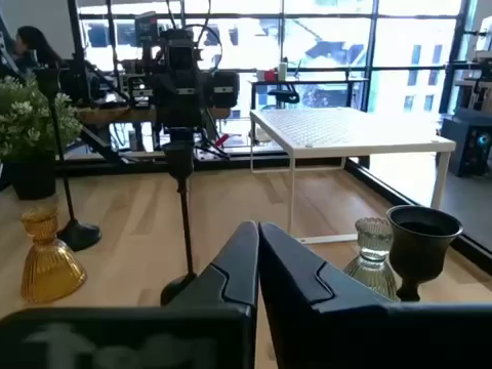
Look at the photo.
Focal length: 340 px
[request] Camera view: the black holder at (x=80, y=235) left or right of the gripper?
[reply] left
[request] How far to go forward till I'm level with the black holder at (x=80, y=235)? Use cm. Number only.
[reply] 30.8
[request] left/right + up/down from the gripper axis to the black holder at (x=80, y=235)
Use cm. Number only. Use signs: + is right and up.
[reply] [-22.0, -17.4]
